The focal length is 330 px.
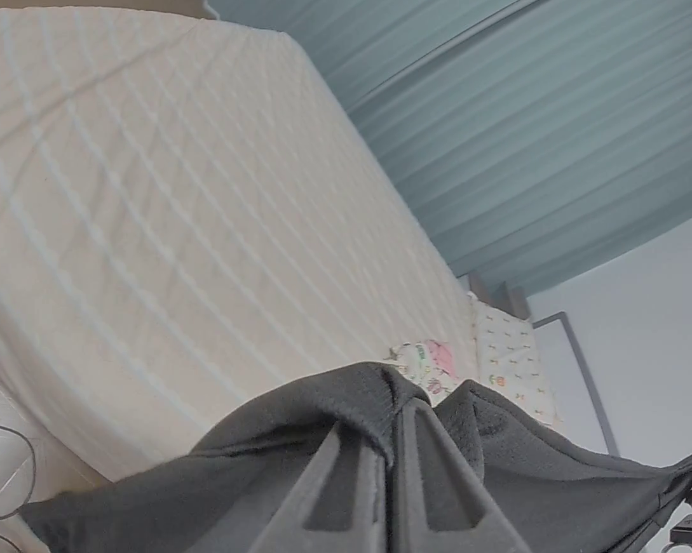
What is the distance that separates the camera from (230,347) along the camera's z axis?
516 mm

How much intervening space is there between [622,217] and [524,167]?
0.737m

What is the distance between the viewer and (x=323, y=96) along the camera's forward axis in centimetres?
127.6

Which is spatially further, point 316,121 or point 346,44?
point 346,44

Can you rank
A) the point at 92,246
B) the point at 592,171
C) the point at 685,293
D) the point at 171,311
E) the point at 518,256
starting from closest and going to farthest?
the point at 92,246
the point at 171,311
the point at 685,293
the point at 592,171
the point at 518,256

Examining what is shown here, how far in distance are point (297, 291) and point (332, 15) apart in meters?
1.599

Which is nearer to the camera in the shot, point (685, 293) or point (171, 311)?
point (171, 311)

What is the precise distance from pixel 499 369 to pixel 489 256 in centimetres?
83.2

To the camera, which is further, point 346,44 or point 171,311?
point 346,44

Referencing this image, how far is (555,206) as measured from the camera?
1.659 metres

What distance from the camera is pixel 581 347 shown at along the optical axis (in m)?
1.455

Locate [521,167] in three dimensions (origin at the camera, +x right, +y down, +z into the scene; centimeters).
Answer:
(96.8, -59.0, 160.4)

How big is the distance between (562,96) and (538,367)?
141.1 centimetres

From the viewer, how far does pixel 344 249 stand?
92.6cm

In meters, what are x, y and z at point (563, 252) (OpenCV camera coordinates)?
(1.356, -0.123, 1.804)

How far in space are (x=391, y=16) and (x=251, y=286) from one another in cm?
159.8

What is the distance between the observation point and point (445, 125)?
1.600m

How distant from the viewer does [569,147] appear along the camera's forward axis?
1.462m

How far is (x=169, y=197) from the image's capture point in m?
0.520

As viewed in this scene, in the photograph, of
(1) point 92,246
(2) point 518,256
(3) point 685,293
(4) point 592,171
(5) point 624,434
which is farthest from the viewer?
(2) point 518,256

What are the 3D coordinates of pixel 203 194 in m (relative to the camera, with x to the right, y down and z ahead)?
(-0.267, -0.146, 0.584)

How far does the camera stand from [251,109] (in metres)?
0.814

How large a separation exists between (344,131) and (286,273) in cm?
87.2
